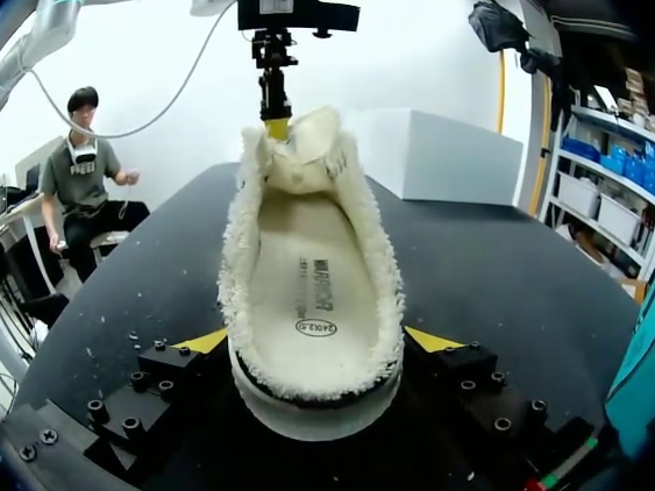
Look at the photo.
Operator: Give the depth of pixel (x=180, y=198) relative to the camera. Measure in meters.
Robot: 0.36 m
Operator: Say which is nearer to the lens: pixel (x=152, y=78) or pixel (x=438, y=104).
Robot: pixel (x=152, y=78)
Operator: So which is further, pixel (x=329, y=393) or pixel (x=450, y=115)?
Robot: pixel (x=450, y=115)
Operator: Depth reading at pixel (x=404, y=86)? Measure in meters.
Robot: 1.31 m
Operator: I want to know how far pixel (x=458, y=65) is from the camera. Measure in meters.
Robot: 1.22 m
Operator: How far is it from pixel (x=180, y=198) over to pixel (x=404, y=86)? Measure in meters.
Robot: 1.55 m
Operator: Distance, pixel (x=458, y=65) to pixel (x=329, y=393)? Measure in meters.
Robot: 2.00 m
